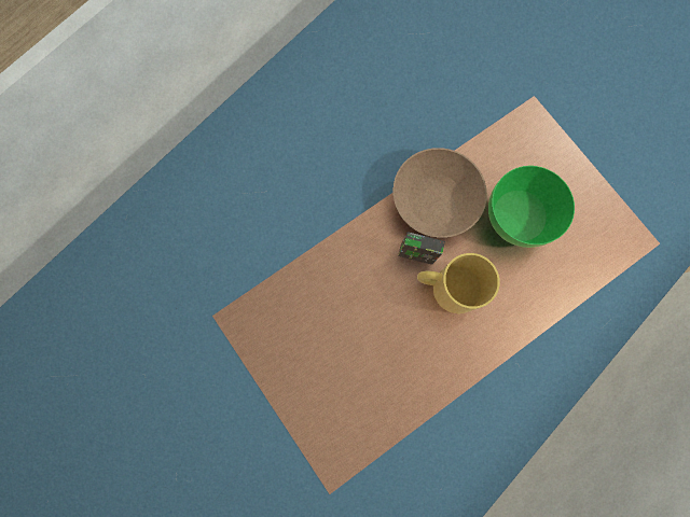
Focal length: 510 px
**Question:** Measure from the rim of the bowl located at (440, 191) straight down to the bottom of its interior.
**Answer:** about 32 millimeters

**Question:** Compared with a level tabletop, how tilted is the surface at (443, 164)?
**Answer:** about 48°

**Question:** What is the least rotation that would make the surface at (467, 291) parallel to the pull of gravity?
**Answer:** about 90°

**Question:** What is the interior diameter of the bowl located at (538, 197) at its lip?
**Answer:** about 108 millimeters

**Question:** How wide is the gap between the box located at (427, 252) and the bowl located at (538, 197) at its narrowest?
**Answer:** about 79 millimeters

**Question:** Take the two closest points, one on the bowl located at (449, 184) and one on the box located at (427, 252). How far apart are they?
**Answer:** about 11 millimeters

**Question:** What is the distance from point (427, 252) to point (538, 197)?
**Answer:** about 203 millimeters

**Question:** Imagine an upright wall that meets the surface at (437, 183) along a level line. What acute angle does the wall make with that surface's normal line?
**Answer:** about 0°

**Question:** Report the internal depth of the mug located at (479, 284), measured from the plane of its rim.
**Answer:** about 76 millimeters

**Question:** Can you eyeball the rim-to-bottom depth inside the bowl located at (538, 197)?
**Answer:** about 52 millimeters

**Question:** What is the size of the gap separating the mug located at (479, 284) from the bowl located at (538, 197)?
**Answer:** about 50 millimeters

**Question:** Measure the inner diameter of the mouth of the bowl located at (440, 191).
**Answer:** about 125 millimeters

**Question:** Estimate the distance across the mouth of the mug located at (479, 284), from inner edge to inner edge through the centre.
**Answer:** about 66 millimeters

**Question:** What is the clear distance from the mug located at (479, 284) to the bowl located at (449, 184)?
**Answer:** about 33 millimeters

